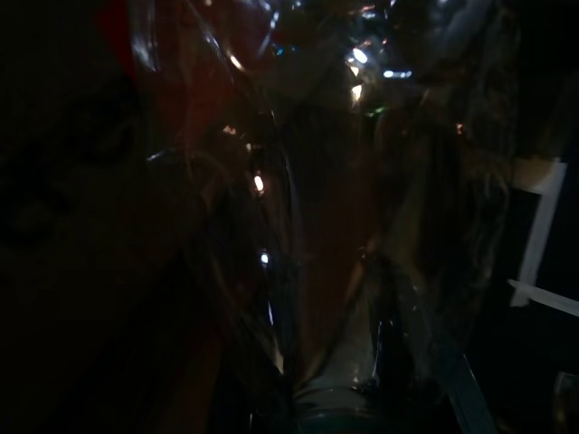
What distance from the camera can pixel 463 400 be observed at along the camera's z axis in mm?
68

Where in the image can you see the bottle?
[344, 227]
